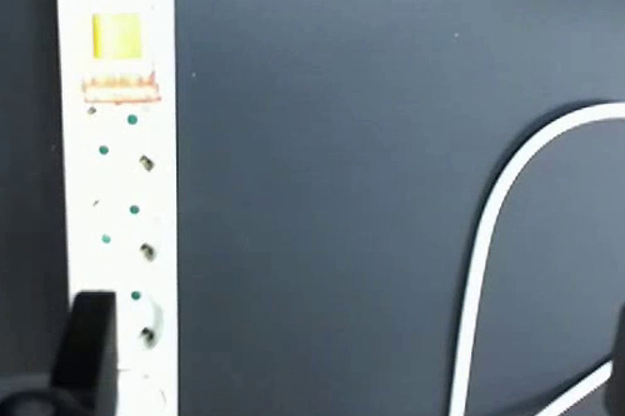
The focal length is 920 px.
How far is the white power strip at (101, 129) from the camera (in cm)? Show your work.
Physical size ≈ 5.2 cm
Edges: (61, 131), (176, 128)
Size in the image = √((176 - 61)² + (131 - 128)²) = 115 px
Distance from the camera = focal length × physical size / size in the image = 920 × 5.2 / 115 = 41.6 cm
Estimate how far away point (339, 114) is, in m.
0.454
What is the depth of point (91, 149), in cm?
41.8
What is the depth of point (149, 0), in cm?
39.5
